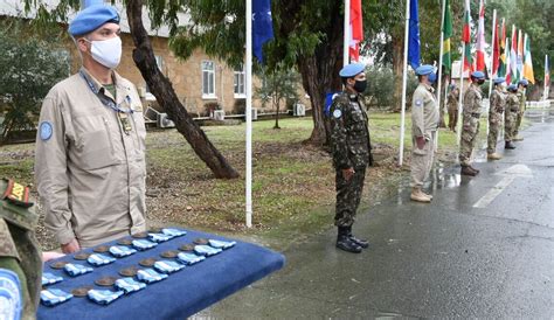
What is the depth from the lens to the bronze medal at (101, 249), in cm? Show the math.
Edges: (94, 248), (108, 249)
True span across the view ≈ 6.2 cm
Span in pixels = √((108 - 94)² + (249 - 248)²) = 14 px
Focal length ≈ 520 px
Distance = focal length · true span / span in pixels = 520 · 6.2 / 14 = 230.3 cm
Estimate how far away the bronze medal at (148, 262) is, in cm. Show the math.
Edges: (138, 262), (155, 262)
True span across the view ≈ 6.5 cm
Span in pixels = 155 - 138 = 17 px
Distance = focal length · true span / span in pixels = 520 · 6.5 / 17 = 198.8 cm
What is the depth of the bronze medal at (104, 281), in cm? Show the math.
Edges: (95, 280), (114, 281)
True span across the view ≈ 7.0 cm
Span in pixels = √((114 - 95)² + (281 - 280)²) = 19 px
Distance = focal length · true span / span in pixels = 520 · 7.0 / 19 = 191.6 cm
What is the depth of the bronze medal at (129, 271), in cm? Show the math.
Edges: (119, 271), (137, 270)
True span across the view ≈ 6.8 cm
Span in pixels = √((137 - 119)² + (271 - 270)²) = 18 px
Distance = focal length · true span / span in pixels = 520 · 6.8 / 18 = 196.4 cm
